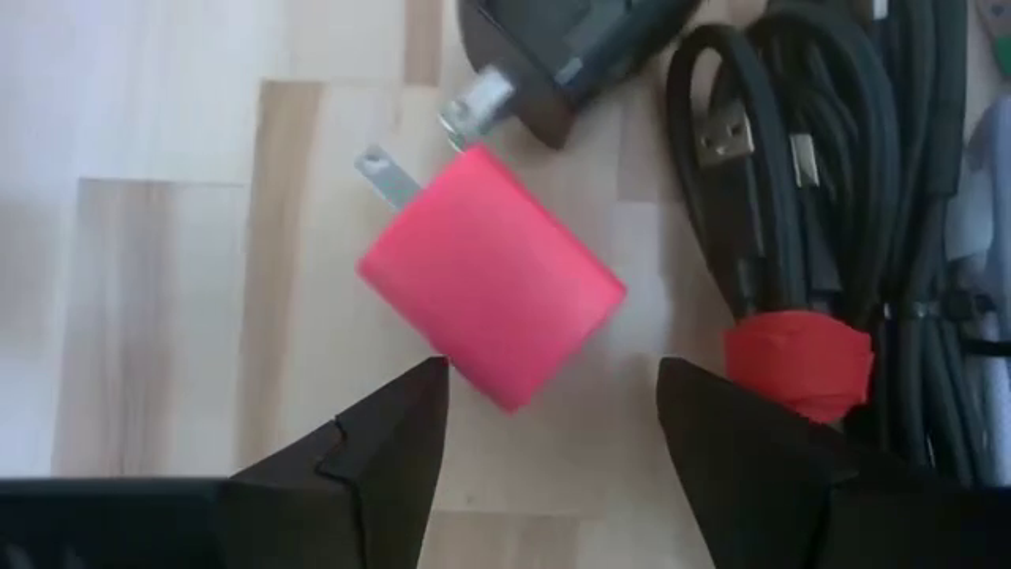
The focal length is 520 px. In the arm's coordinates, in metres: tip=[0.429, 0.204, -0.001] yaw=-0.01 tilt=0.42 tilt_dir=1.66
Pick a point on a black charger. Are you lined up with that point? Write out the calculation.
Black charger: at (571, 46)
Going straight down, the gripper lands at: (555, 374)
Offset right in the picture ≈ 0.001 m
Offset up in the picture ≈ 0.060 m
Picture right, in the arm's axes = (cos(yaw), sin(yaw)) = (cos(-0.01), sin(-0.01)) = (1.000, -0.010)
Picture up, in the arm's axes = (-sin(yaw), cos(yaw)) = (0.010, 1.000)
Move = offset right * picture right + offset up * picture up = 0.001 * (1.000, -0.010) + 0.060 * (0.010, 1.000) = (0.002, 0.060) m
Target = tip + move = (0.429, 0.204) + (0.002, 0.060) = (0.431, 0.264) m
Distance to move = sqrt(0.002^2 + 0.060^2) = 0.060 m
Lined up (within 0.02 m)? 0.060 >= 0.02, so no
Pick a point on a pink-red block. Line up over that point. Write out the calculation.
Pink-red block: at (492, 301)
Going straight down, the gripper lands at: (555, 374)
Offset right in the picture ≈ -0.012 m
Offset up in the picture ≈ 0.015 m
Picture right, in the arm's axes = (cos(yaw), sin(yaw)) = (cos(-0.01), sin(-0.01)) = (1.000, -0.010)
Picture up, in the arm's axes = (-sin(yaw), cos(yaw)) = (0.010, 1.000)
Move = offset right * picture right + offset up * picture up = -0.012 * (1.000, -0.010) + 0.015 * (0.010, 1.000) = (-0.012, 0.015) m
Target = tip + move = (0.429, 0.204) + (-0.012, 0.015) = (0.417, 0.219) m
Distance to move = sqrt((-0.012)^2 + 0.015^2) = 0.019 m
Lined up already (within 0.02 m)? 0.019 < 0.02, so yes
